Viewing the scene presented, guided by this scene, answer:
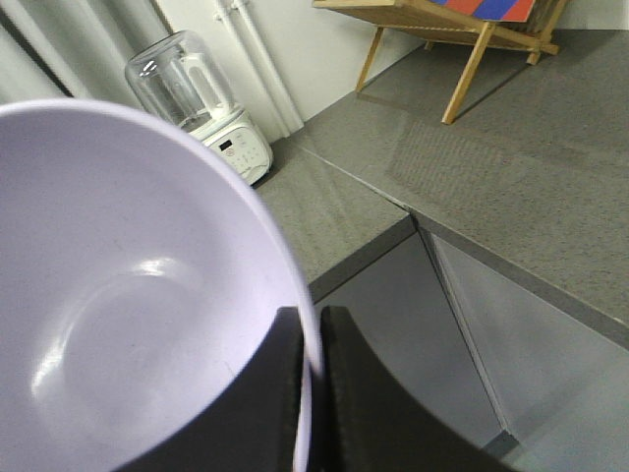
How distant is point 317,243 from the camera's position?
85.2 cm

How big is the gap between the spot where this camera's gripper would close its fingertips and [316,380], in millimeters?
20

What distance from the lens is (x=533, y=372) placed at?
2.598ft

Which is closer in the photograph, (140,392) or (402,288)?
(140,392)

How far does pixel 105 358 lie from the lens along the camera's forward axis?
0.570ft

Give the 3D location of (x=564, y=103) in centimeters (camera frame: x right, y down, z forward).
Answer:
(43.5, -20.3, 85.4)

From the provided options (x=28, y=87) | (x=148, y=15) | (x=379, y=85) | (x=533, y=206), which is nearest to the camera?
(x=533, y=206)

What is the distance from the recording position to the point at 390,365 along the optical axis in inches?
36.95

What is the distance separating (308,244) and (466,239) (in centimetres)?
28.5

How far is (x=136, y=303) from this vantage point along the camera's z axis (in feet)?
0.582

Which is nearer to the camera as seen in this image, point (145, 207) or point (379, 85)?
point (145, 207)

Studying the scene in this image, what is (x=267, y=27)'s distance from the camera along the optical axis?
4.051 feet

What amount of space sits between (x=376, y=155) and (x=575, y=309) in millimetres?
539

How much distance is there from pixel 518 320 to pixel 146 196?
0.686 metres

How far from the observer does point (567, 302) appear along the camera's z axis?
22.01 inches

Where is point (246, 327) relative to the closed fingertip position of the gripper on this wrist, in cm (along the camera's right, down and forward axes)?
(-2.3, 0.6, 4.3)

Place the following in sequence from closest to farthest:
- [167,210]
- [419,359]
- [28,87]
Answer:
1. [167,210]
2. [419,359]
3. [28,87]

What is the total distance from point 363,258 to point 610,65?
1.895ft

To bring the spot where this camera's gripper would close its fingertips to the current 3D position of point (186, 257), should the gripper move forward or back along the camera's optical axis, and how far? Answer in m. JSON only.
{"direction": "forward", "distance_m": 0.053}

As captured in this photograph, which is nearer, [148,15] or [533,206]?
[533,206]

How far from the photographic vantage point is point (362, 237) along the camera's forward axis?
80.9 cm

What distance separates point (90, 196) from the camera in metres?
0.160

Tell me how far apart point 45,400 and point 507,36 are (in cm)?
100.6

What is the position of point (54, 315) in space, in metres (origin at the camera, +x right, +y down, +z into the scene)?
(-0.094, 0.034, 0.176)

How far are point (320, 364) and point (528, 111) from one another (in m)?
0.902

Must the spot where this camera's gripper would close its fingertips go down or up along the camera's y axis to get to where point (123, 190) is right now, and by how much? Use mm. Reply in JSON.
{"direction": "up", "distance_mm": 40}

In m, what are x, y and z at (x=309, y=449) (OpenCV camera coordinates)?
(-0.001, 0.047, 0.099)
